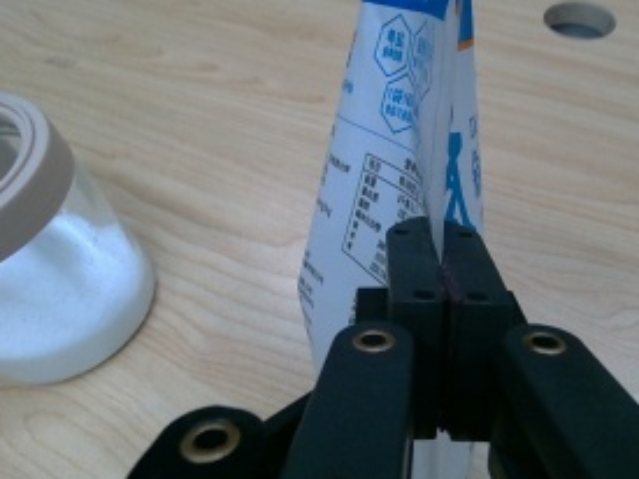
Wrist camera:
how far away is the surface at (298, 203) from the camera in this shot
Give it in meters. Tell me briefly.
From the viewpoint of this photo, the surface at (298, 203) is 0.273 meters away.
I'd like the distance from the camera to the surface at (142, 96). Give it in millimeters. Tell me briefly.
The estimated depth of the surface at (142, 96) from the camera is 347 millimeters.
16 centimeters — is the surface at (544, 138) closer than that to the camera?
Nope.
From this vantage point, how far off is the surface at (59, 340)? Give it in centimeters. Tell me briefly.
Measured from the camera, the surface at (59, 340) is 20.9 centimeters away.
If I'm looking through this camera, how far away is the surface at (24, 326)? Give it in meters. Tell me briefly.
In camera coordinates, the surface at (24, 326) has a depth of 0.197 meters.
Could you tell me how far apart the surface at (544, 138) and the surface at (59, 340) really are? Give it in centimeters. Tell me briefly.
The surface at (544, 138) and the surface at (59, 340) sit about 25.7 centimeters from each other.
